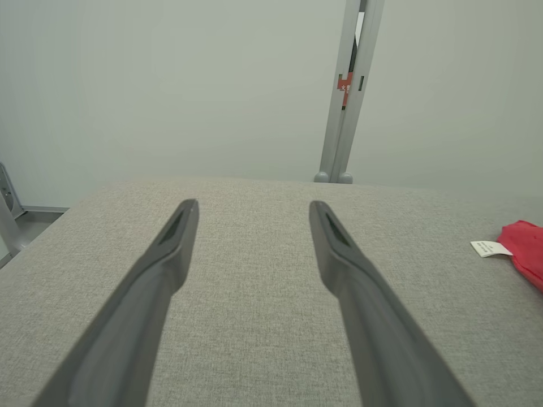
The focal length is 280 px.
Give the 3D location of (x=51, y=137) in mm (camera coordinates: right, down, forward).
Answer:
(-614, -187, 701)

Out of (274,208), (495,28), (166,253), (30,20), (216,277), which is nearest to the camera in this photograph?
(166,253)

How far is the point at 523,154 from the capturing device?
2.596 ft

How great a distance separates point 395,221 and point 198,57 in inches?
22.09

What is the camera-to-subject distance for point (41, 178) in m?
0.760

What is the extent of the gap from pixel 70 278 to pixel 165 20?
0.597 metres

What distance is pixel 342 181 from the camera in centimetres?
81.9

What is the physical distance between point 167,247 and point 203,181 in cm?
36.9

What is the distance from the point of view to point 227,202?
37.7cm

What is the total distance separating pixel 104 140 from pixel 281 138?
49.1 cm

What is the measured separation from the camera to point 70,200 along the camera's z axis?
0.802 m

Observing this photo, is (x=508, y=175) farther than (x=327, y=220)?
Yes

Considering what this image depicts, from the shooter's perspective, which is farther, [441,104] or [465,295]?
[441,104]

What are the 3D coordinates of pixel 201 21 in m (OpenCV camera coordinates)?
(-0.155, -0.413, 0.592)

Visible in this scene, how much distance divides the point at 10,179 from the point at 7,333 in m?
0.837

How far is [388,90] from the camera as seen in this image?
0.694 m

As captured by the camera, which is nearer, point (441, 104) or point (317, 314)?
point (317, 314)

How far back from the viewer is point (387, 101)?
2.321ft

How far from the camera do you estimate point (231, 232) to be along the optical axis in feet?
1.043

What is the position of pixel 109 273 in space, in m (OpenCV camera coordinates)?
(-0.158, 0.069, 0.257)

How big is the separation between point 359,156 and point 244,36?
1.408 feet

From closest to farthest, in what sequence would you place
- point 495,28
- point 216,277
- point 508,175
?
1. point 216,277
2. point 495,28
3. point 508,175

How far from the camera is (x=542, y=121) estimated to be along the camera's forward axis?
29.47 inches
